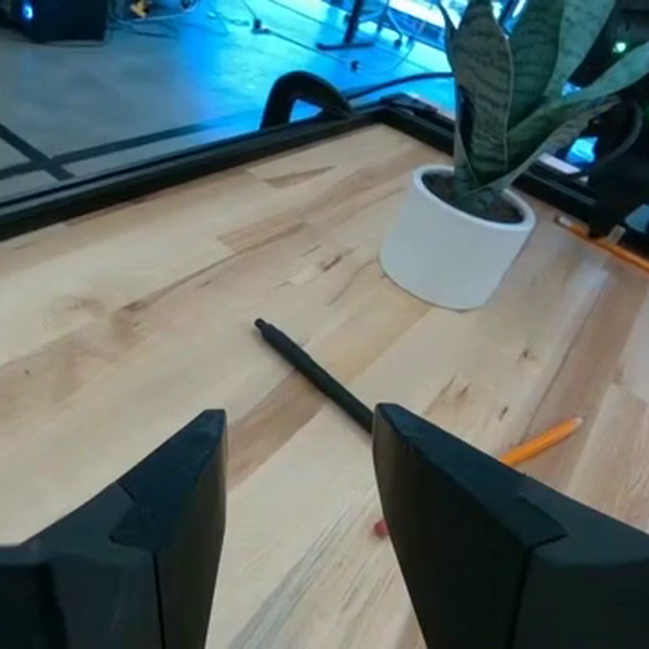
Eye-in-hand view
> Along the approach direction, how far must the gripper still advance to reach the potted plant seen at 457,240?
31.8 centimeters
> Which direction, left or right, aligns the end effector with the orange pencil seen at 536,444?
right
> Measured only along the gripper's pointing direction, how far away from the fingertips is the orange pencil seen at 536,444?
20.9 centimeters
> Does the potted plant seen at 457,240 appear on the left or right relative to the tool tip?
right
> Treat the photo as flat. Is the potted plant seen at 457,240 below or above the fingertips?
above
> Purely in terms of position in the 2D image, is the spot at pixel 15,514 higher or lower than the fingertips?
lower
